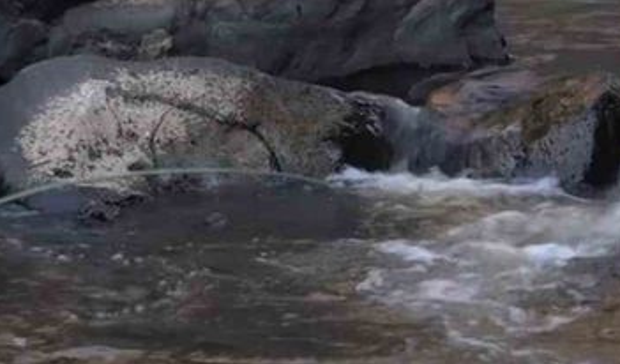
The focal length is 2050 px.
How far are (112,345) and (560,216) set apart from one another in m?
2.39

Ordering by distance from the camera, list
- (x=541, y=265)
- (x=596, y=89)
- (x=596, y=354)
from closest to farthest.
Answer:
(x=596, y=354) → (x=541, y=265) → (x=596, y=89)

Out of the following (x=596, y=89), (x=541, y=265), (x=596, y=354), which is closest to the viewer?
(x=596, y=354)

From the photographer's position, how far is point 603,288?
7050 millimetres

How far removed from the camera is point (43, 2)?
979 cm

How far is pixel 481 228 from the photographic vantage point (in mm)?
7946

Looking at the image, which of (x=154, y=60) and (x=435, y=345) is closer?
(x=435, y=345)

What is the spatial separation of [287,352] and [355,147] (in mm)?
2798

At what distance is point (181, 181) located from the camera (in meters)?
8.59

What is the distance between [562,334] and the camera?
6.46 m

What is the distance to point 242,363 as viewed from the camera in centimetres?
622

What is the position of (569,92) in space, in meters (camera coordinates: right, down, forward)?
(1.15, -0.40, 9.09)

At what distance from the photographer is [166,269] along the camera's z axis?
290 inches

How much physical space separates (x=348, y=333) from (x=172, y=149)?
2.33 meters

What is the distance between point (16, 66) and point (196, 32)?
0.88m

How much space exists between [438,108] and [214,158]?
132cm

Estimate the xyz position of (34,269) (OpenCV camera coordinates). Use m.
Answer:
(-0.99, 0.32, 7.38)

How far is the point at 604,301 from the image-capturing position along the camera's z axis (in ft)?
22.5

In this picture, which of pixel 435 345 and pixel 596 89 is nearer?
pixel 435 345

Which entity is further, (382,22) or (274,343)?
(382,22)

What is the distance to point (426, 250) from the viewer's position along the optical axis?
24.9 ft

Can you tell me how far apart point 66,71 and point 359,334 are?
284cm

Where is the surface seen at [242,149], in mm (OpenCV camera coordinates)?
(-286, -139, 8701)
